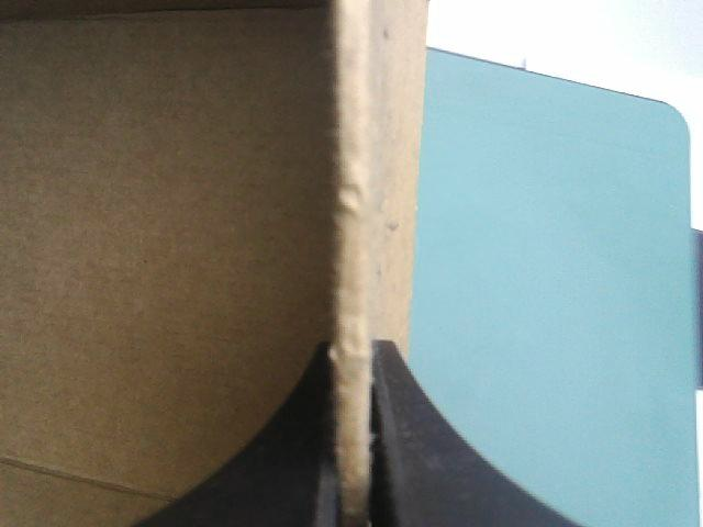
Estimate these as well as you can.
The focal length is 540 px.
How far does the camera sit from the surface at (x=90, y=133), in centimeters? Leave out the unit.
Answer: 19.2
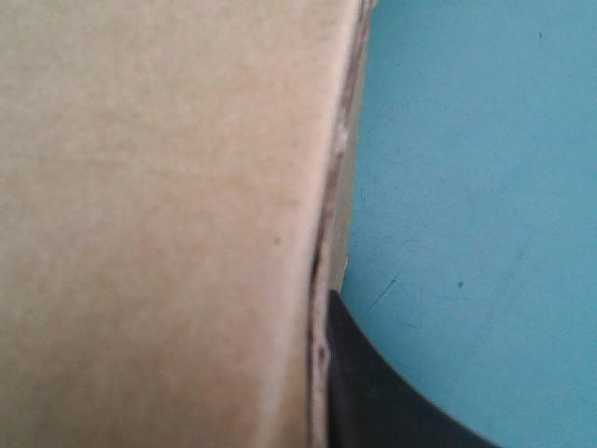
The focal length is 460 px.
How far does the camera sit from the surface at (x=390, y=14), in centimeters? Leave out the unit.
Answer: 32.5
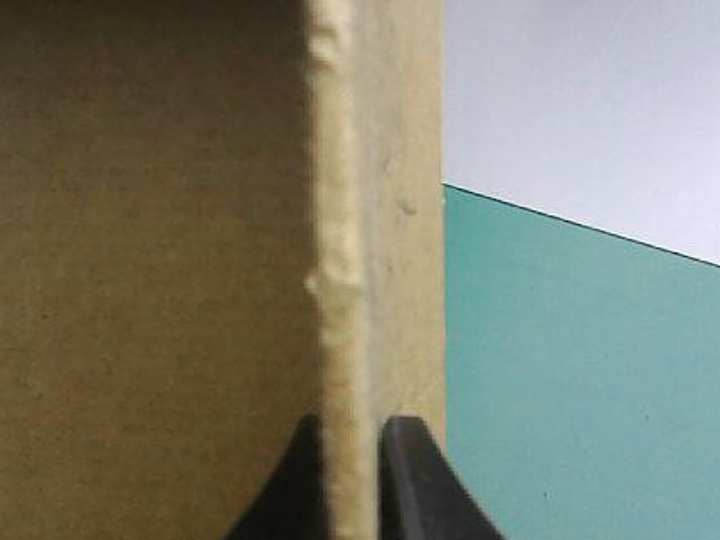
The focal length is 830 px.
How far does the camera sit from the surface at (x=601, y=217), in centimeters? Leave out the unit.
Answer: 65.2
